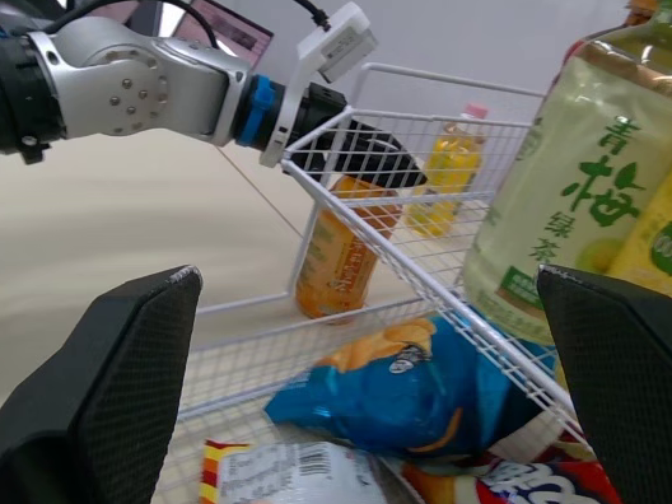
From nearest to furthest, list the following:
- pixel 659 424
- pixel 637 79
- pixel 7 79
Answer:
pixel 659 424, pixel 637 79, pixel 7 79

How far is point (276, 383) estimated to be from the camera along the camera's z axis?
0.35 m

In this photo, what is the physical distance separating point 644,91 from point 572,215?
0.05 m

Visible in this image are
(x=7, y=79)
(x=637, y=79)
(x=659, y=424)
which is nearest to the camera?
(x=659, y=424)

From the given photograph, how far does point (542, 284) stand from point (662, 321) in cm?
3.3

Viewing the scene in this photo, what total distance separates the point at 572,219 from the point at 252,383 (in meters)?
0.24

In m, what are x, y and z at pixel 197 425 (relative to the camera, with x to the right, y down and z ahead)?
(-0.084, 0.106, 0.305)

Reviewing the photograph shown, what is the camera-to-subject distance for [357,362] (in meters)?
0.27

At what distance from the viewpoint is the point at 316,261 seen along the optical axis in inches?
15.40

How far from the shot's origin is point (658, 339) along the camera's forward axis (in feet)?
0.22

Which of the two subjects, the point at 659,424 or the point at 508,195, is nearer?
the point at 659,424

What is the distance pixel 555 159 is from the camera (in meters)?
0.19

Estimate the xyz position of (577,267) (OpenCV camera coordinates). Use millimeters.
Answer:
(94, 6, 194)

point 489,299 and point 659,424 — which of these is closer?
point 659,424

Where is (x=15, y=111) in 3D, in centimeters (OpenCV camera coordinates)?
(-16.5, -7.2, 25.0)

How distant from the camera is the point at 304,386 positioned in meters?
0.30

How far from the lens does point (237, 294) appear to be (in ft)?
1.42

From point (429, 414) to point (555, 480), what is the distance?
0.07 metres

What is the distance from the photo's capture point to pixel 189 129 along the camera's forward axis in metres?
0.32

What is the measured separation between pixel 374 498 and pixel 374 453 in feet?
0.13

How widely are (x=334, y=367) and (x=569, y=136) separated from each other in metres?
0.17

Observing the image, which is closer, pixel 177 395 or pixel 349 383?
pixel 177 395

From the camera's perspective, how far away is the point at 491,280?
216 millimetres
